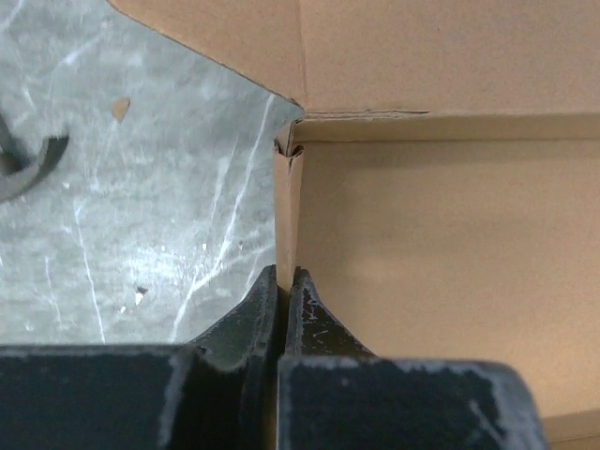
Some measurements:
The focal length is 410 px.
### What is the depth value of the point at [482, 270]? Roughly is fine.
20cm

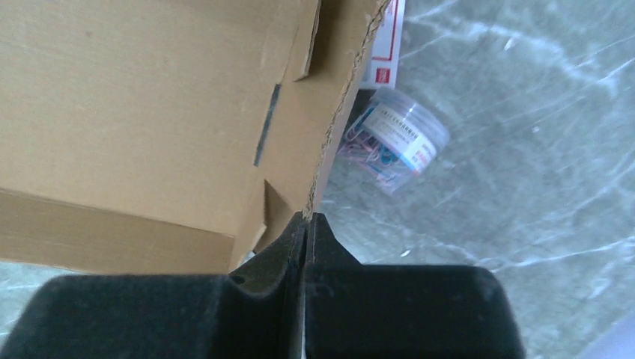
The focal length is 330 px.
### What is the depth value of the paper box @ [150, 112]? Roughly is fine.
21cm

